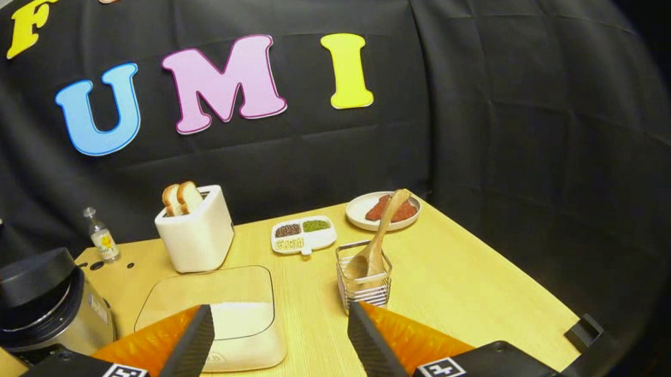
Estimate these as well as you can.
1. pixel (363, 55) vs the wooden spoon near (376, 244), which is further away
pixel (363, 55)
2. Could you check which is nearer to the camera, pixel (491, 288) or pixel (44, 167)?
pixel (491, 288)
3. Guess how far the chopstick holder near (364, 285) is from the lens. (Unit: inches) Roughly is fine.
15
4. Pixel (288, 305) is how far from the camera in inches? Roughly is fine.
17
5. dist the wooden spoon near (376, 244) to pixel (288, 305) in inches? Roughly is fine.
8
6. how far away is the chopstick holder near (364, 285) from pixel (491, 288)
(Unit: inches) Roughly is fine.
10
7. I'm trying to figure out if pixel (459, 240) or pixel (279, 221) is closer to the camera. Which?
pixel (459, 240)
